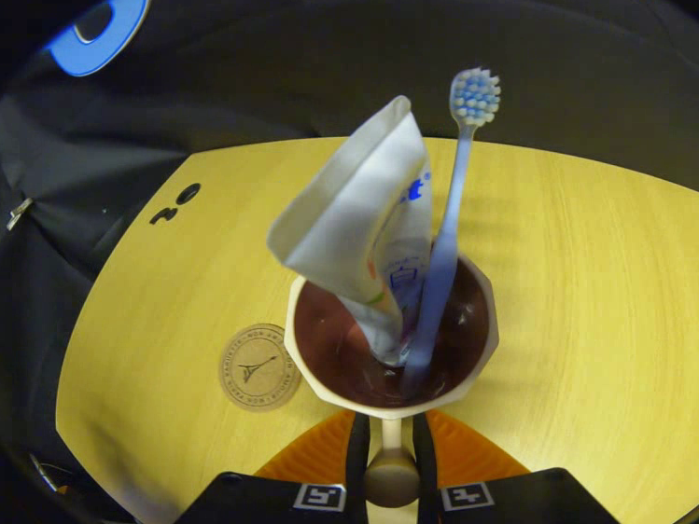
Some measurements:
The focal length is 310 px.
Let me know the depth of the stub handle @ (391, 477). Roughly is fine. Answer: 80 mm from the camera.
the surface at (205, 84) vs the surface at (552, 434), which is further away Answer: The surface at (205, 84), by depth.
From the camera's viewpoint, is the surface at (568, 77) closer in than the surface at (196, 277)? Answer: Yep.
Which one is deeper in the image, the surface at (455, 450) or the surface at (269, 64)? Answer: The surface at (269, 64) lies farther out.
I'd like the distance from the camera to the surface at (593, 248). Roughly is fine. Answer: About 214 mm from the camera.
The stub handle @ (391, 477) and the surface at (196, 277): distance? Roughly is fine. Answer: They're about 343 mm apart.
